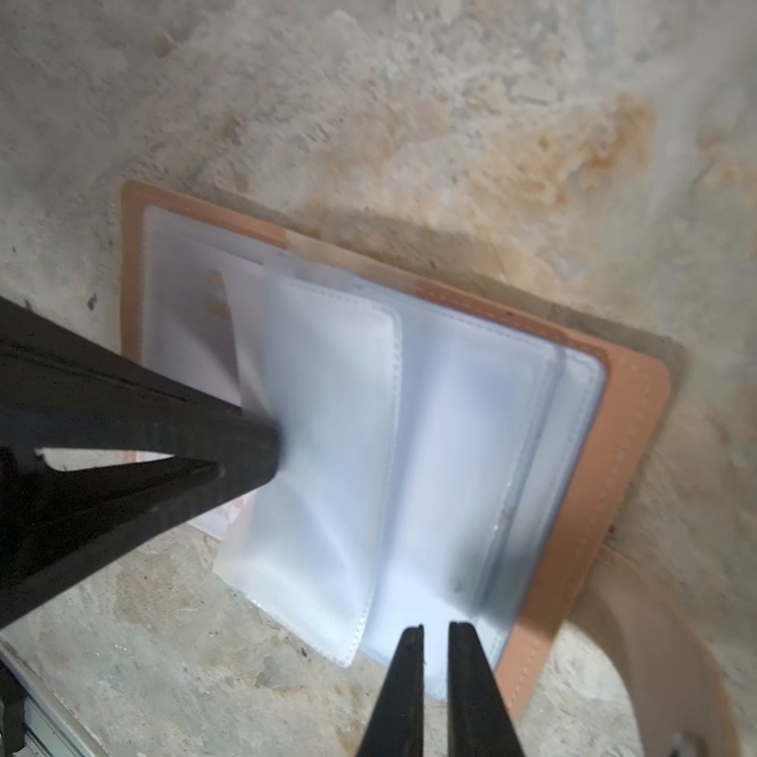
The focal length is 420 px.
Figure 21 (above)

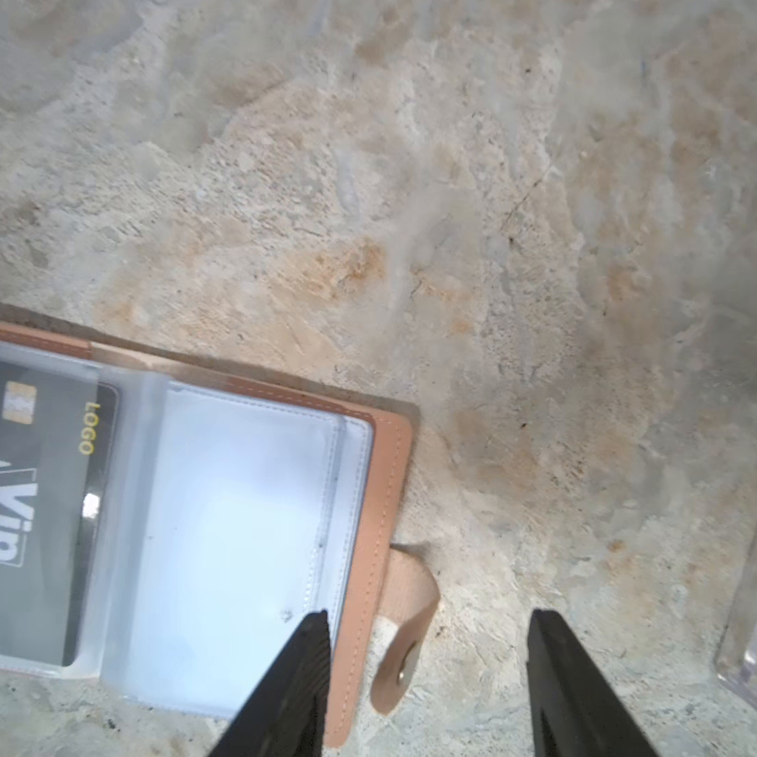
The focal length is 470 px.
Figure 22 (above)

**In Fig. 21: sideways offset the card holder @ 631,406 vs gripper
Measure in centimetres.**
right 4.3

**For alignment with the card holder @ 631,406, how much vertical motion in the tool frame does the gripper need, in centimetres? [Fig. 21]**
up 4.8

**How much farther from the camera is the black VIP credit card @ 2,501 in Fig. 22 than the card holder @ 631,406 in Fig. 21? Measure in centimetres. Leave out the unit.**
5.7

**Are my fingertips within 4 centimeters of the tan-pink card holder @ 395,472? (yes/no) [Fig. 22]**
No

